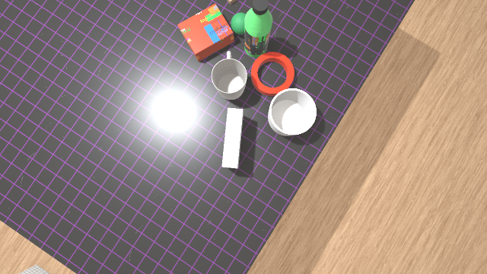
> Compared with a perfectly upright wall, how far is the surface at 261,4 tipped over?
90 deg.
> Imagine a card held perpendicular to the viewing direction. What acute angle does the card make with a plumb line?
85 deg.
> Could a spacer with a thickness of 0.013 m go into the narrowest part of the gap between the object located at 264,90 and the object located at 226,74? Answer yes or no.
Yes.
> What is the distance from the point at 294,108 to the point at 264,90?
0.089 m.
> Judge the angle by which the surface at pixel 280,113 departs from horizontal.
0 deg.
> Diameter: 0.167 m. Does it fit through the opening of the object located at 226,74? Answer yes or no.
No.
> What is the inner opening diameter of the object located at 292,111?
0.096 m.
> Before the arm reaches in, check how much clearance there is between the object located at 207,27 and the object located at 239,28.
0.007 m.
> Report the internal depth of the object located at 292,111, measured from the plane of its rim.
0.072 m.
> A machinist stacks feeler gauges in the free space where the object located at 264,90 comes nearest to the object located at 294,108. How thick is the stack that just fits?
0.010 m.
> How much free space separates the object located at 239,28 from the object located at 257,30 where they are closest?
0.007 m.
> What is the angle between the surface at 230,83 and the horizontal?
0 deg.
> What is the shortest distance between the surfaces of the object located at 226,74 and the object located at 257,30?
0.043 m.
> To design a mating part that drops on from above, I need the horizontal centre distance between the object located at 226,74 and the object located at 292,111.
0.160 m.
